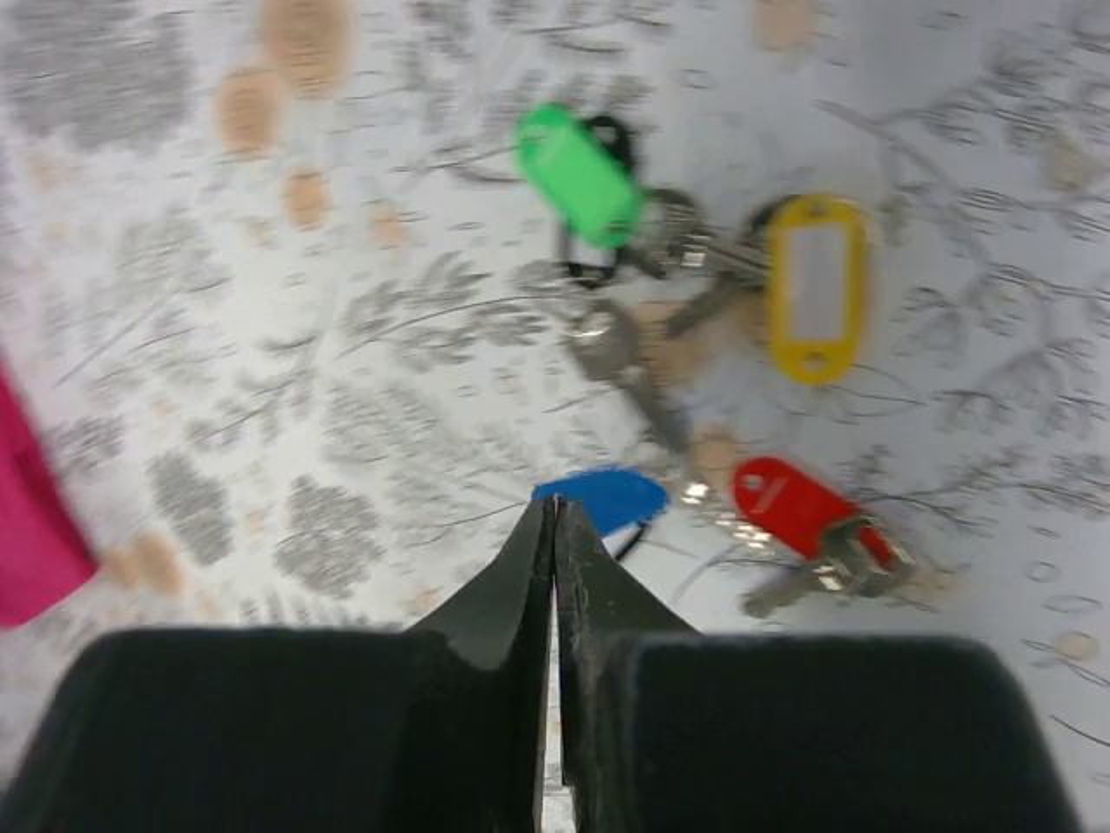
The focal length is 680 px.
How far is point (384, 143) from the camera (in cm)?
22.6
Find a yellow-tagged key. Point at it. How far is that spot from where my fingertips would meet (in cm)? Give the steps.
Where the fingertips would meet: at (557, 509), depth ≈ 14.9 cm
Yellow-tagged key: at (819, 233), depth ≈ 16.9 cm
Forward = object depth - fingertip depth = 16.9 - 14.9 = 2.0 cm
Right of the fingertips ≈ 6.5 cm
Down from the fingertips ≈ -6.6 cm
Total distance = √(forward² + right² + down²) = √(2.0² + 6.5² + (-6.6)²) = 9.5 cm
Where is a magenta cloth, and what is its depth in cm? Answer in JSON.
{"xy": [47, 563], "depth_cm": 39.7}
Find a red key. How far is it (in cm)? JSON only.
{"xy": [776, 495], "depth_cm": 20.0}
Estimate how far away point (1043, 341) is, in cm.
16.2
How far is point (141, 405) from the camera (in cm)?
33.2
